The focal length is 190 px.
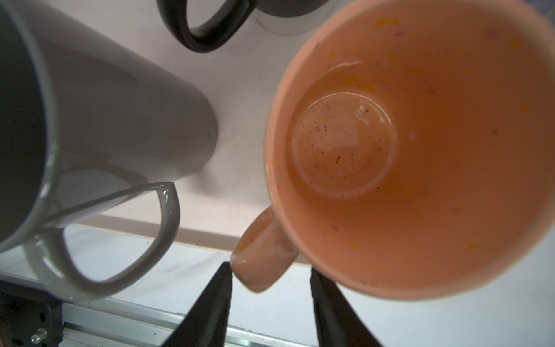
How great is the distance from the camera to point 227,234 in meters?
0.172

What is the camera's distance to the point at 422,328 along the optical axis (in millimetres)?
163

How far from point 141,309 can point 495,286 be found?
0.314m

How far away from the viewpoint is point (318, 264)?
63 millimetres

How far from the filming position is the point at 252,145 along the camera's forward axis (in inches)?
6.25

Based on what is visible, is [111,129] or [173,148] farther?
[173,148]

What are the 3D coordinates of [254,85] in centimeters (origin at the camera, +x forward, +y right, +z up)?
(15.3, -1.2, 5.8)

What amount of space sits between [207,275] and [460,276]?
182mm

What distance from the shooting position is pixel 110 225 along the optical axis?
17.9cm

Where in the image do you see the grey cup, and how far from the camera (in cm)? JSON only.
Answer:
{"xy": [120, 105], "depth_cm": 7.1}

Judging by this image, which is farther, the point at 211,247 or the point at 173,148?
the point at 211,247

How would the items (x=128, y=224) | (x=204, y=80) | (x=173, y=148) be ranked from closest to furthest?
(x=173, y=148) < (x=204, y=80) < (x=128, y=224)

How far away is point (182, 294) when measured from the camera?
0.619 feet

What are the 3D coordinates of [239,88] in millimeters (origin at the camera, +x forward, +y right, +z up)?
(154, -24, 56)

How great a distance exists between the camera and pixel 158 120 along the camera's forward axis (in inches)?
3.65

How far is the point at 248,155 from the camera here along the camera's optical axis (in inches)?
6.32

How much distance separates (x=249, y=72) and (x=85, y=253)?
0.234 m
